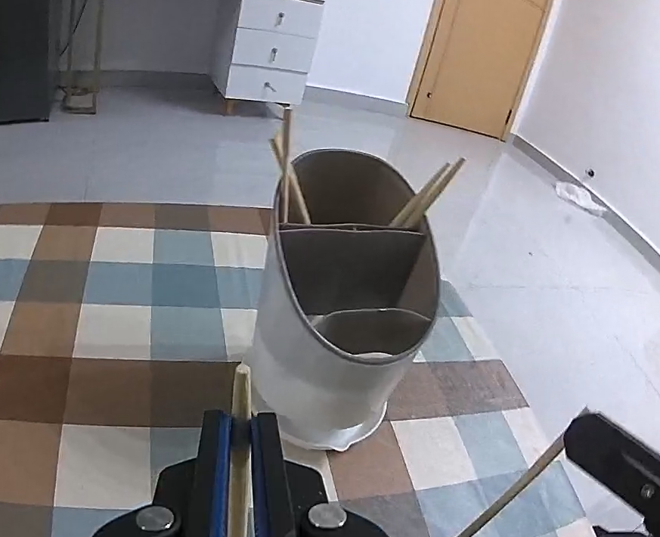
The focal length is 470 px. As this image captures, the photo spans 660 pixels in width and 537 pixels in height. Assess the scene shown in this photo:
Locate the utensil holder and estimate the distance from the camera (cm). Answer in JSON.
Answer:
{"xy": [344, 319], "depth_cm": 27.3}

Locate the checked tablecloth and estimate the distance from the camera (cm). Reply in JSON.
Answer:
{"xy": [57, 343], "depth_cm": 32.1}

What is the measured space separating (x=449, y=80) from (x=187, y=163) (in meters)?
1.92

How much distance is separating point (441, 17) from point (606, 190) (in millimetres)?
1385

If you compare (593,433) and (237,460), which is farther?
(593,433)

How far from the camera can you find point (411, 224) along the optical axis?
0.31 m

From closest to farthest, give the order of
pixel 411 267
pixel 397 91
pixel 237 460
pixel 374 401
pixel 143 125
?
pixel 237 460 < pixel 374 401 < pixel 411 267 < pixel 143 125 < pixel 397 91

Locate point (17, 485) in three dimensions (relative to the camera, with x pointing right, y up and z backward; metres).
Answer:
(-0.192, -0.136, -0.220)

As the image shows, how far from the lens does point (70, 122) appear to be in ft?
4.91

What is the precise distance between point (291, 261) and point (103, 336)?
0.592 feet

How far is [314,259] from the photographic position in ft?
0.94

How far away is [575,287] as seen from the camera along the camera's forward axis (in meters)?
1.55

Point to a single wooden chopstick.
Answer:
[238,479]

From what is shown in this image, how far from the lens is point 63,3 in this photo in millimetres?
1426

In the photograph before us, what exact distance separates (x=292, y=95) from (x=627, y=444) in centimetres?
195.4

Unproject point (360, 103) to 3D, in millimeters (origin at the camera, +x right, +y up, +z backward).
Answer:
(197, 927, -2535)

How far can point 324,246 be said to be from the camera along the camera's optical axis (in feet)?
0.94

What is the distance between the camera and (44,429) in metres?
0.26

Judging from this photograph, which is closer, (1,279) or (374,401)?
(374,401)

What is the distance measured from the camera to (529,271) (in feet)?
4.91
